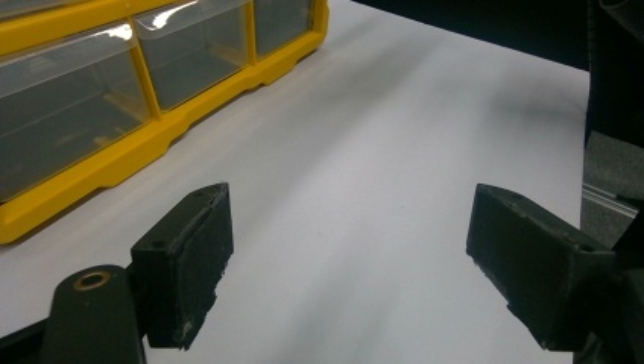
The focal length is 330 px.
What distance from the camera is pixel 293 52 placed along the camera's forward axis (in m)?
0.385

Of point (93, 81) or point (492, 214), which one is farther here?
point (93, 81)

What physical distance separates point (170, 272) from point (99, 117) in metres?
0.218

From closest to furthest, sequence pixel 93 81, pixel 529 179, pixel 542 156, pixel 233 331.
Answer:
pixel 233 331 → pixel 93 81 → pixel 529 179 → pixel 542 156

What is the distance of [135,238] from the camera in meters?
0.225

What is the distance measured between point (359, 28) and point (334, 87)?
0.183 metres

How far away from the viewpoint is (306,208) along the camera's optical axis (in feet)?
0.843

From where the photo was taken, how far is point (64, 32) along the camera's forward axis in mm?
184

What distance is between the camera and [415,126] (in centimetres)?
34.5

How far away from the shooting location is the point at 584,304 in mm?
61

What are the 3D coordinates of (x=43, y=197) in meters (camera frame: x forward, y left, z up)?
(0.213, 0.181, -0.010)

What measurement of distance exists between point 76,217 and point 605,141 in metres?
1.962

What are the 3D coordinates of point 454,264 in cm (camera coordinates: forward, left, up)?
(23.5, -9.5, -5.9)

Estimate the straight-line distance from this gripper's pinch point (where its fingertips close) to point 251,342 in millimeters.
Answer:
122

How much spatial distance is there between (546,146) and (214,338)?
0.356 m

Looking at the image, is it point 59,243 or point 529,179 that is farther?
point 529,179

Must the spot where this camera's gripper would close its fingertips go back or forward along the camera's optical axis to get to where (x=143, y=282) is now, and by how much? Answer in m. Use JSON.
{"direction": "back", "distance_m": 0.045}

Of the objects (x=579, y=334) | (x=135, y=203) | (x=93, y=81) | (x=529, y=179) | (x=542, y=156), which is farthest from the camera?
(x=542, y=156)

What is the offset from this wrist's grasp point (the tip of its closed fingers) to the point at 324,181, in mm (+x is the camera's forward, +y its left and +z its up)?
(166, 8, 8)

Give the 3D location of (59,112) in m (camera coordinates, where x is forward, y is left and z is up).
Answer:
(0.209, 0.167, 0.044)

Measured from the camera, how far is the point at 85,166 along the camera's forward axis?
0.765 ft

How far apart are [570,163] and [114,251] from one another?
1.329 feet

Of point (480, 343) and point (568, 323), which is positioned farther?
point (480, 343)

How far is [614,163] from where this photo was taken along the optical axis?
141.0 centimetres

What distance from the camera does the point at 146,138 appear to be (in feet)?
0.854

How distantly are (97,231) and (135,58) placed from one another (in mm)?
124

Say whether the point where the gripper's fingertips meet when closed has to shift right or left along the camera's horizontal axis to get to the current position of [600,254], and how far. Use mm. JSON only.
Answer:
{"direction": "right", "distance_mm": 40}
